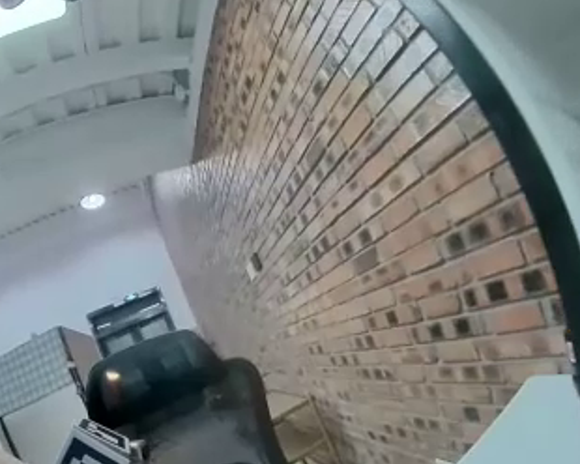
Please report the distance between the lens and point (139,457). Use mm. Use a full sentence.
The distance between the lens and point (139,457) is 216 mm.
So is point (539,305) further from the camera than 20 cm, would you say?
Yep
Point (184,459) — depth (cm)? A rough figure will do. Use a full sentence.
The depth of point (184,459) is 51 cm.
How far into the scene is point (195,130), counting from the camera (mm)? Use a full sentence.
From the viewpoint of this photo, point (195,130) is 1909 mm away.
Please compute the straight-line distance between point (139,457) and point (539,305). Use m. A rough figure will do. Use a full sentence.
A string stretched from point (139,457) to point (539,305) would measure 0.64 m.
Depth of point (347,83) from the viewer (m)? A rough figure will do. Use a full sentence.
Point (347,83) has a depth from the camera of 0.71 m.
